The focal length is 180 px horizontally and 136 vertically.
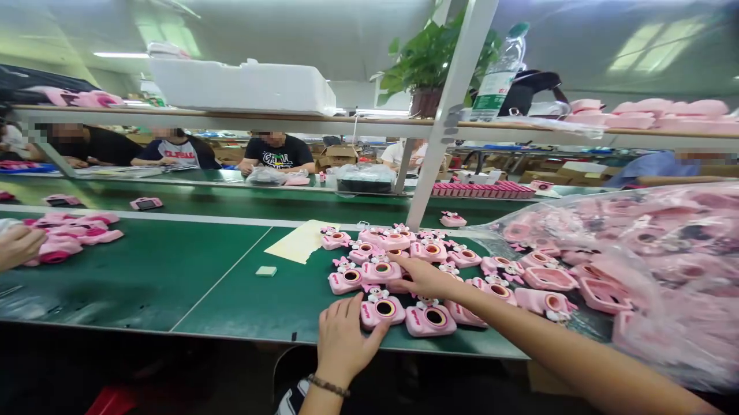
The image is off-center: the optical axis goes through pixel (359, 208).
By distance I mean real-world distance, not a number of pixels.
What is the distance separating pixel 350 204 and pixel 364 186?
0.164 meters

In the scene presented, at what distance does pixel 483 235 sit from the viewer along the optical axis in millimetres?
681

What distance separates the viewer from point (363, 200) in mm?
1021

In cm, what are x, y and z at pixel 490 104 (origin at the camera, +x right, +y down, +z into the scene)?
(32.3, -34.2, 44.8)

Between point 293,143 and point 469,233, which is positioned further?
point 293,143

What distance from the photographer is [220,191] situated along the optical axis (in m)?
1.386

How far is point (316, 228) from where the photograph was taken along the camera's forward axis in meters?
0.650

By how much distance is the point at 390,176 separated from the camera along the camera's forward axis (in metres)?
1.061

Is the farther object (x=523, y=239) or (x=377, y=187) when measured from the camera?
(x=377, y=187)

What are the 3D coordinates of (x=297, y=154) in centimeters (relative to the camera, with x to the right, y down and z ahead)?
(-52.1, -59.8, 150.6)

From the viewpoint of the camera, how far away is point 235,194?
52.70 inches

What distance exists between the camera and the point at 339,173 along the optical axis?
109.1 cm

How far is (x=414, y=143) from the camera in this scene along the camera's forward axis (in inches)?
34.92

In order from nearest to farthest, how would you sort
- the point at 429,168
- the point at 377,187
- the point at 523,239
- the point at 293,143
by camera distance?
the point at 429,168 → the point at 523,239 → the point at 377,187 → the point at 293,143

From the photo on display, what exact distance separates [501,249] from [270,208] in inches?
52.22

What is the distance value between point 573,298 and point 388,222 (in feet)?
2.333

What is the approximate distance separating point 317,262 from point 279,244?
0.500ft

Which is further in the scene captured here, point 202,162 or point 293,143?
point 202,162

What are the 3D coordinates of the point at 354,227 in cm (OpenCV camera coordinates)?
(-2.3, 10.1, 69.9)

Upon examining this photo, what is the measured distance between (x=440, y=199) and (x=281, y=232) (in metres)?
0.939

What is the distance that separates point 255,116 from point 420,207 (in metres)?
0.587

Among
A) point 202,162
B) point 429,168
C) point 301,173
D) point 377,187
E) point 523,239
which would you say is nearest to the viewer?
point 429,168

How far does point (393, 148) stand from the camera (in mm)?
1574
